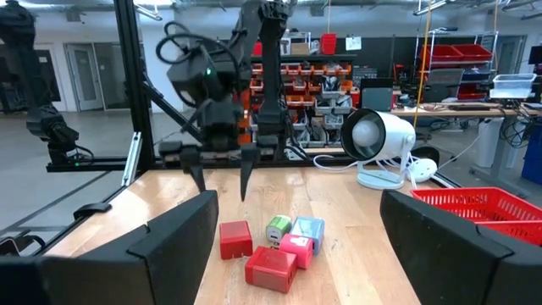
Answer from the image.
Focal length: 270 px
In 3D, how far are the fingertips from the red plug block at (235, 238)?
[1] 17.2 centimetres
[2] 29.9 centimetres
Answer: [2] 29.9 centimetres
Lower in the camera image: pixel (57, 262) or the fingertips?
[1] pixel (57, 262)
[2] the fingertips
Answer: [1] pixel (57, 262)
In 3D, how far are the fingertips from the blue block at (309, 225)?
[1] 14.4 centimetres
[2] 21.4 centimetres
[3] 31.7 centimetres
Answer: [3] 31.7 centimetres
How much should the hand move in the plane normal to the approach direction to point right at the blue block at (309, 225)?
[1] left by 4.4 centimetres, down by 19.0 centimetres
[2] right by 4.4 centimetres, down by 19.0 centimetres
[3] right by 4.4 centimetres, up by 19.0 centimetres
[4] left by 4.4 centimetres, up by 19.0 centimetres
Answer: [2] right by 4.4 centimetres, down by 19.0 centimetres
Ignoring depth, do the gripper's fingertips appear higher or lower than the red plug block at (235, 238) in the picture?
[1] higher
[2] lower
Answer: [1] higher
